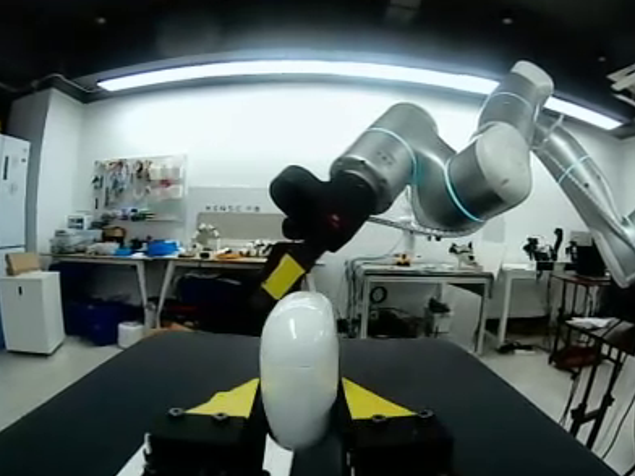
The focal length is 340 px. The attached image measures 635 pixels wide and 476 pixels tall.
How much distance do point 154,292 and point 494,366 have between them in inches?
121.11

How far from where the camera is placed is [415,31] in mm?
2722

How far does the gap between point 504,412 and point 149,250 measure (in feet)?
9.57

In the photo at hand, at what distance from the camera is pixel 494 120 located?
42.5 centimetres

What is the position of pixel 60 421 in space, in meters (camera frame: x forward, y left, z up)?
(0.287, 0.317, -0.224)

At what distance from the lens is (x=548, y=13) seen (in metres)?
2.29

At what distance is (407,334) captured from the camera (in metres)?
2.74

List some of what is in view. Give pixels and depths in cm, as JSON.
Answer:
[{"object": "case", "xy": [300, 368], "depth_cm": 8.6}]

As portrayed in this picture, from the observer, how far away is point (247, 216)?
313.2 cm

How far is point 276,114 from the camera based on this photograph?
126.13 inches

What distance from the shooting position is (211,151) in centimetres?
319.0

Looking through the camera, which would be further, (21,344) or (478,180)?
(21,344)

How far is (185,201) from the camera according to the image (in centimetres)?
316.5

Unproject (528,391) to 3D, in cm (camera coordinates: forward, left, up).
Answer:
(187.2, -148.4, -103.9)

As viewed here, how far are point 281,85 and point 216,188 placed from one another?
1238mm

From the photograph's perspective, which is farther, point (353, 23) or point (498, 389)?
point (353, 23)

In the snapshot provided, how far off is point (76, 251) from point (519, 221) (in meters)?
4.40

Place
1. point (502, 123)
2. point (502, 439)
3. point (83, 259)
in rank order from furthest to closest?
point (83, 259) > point (502, 123) > point (502, 439)
